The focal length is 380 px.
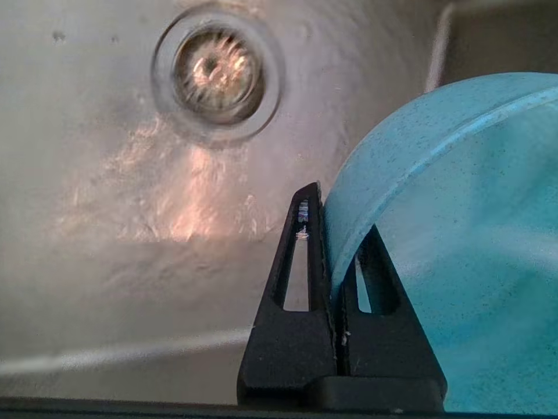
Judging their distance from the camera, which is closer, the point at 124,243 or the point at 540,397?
the point at 540,397

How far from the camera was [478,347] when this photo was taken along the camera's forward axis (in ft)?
0.569

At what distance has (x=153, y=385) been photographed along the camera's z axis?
1.103 feet

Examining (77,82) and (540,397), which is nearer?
(540,397)

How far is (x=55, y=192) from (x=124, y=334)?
145 millimetres

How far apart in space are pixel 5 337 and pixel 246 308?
8.49 inches

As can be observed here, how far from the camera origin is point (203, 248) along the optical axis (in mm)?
374

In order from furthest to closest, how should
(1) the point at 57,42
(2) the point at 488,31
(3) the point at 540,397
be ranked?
(2) the point at 488,31, (1) the point at 57,42, (3) the point at 540,397

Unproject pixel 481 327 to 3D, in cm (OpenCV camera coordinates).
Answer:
(9.6, 5.6, 17.6)

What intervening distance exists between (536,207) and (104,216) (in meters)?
0.315

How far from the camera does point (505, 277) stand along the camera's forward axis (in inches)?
6.88

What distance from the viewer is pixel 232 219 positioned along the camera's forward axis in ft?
1.242

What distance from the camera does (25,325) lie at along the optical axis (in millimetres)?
329

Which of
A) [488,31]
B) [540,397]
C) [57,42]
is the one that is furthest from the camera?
[488,31]

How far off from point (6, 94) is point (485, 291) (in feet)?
1.124

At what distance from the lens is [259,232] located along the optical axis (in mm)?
395

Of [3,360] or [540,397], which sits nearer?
[540,397]

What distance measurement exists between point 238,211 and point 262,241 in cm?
4.4

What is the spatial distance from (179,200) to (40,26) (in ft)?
0.548

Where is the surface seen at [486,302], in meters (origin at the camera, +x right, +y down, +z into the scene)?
(0.099, 0.044, 0.177)

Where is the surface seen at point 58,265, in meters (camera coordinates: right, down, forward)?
(-0.191, 0.049, 0.329)

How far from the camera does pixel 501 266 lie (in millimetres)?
174

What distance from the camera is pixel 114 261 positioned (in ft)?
1.130
